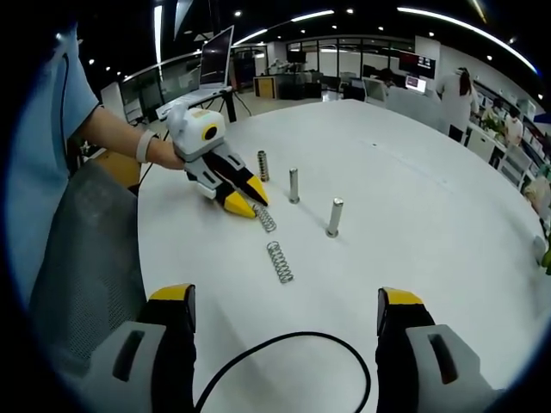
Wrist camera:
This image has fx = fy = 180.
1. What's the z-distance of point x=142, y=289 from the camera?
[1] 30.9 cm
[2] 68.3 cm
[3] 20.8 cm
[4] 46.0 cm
[3] 20.8 cm
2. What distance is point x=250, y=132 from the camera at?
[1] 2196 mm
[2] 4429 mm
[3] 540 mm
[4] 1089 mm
[3] 540 mm
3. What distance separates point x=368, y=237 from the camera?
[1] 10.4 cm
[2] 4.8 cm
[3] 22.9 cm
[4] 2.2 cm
[3] 22.9 cm
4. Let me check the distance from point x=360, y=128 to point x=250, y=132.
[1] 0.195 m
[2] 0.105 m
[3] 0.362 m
[3] 0.362 m
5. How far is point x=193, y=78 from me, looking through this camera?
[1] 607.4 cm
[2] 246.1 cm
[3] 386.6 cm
[3] 386.6 cm
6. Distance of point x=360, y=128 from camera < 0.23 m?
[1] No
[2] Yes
[1] No
